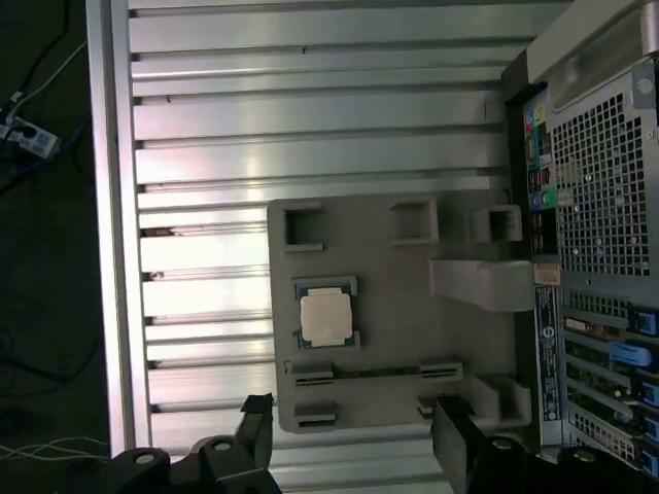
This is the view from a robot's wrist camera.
Quick one: depth of the tray located at column 391, row 279? In cm, please.
36.3 centimetres.
depth from camera for the memory stick located at column 371, row 372
In cm, please.
36.0 centimetres.
Let me know the depth of the cpu located at column 326, row 314. In cm, please.
34.6 centimetres.
Tell me if pixel column 447, row 84 is farther away than pixel column 55, row 319.
Nope.
Say how far the cpu located at column 326, row 314 is from the tray located at column 391, row 279. In cm, please.
6.7 centimetres.
Which one is deeper in the image, pixel column 293, row 317 or pixel column 15, row 91?
Pixel column 15, row 91.
Compute the depth of pixel column 420, row 312 in camera coordinates. In cm, please.
36.4 centimetres.
What's the camera depth reading for pixel column 333, row 196? In cm, please.
36.2 centimetres.
